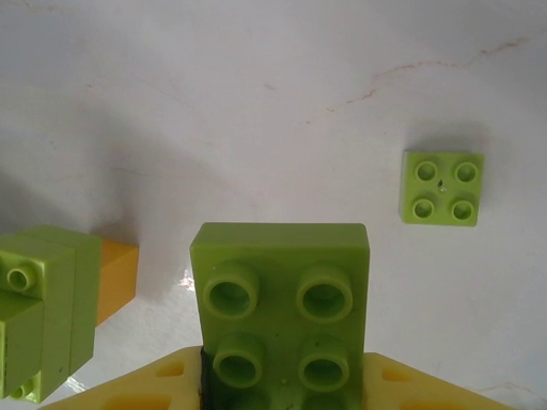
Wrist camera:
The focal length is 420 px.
For this photo, is the white desk @ (260, 73) or the partly built carrot @ (25, 308) closer to the camera?
partly built carrot
Need to know the nearer one: the lime-green rectangular plastic brick @ (281, 286) or the loose lime-green square four-stud brick @ (442, 187).
lime-green rectangular plastic brick
How far is pixel (22, 198) from where the picture was taken? Use cm. Leave out the unit.
24.3
Check if pixel (266, 392) is closer to camera than the orange brick @ (115, 276). True or false?
true
